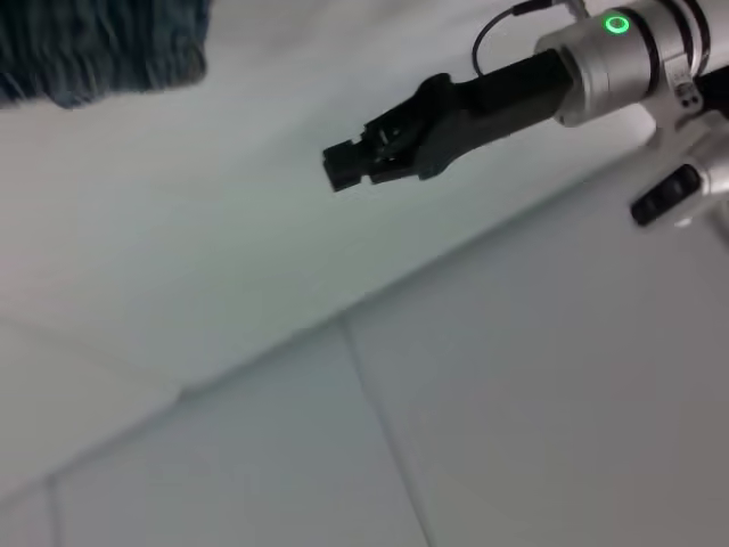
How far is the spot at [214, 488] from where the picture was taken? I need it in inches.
roughly 30.4 inches
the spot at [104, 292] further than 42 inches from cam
no
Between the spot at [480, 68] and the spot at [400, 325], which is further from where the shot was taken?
the spot at [400, 325]
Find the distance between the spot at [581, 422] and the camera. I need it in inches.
roughly 26.6 inches
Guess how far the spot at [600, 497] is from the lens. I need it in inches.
roughly 25.2 inches
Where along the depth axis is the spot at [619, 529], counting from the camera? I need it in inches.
roughly 24.5 inches
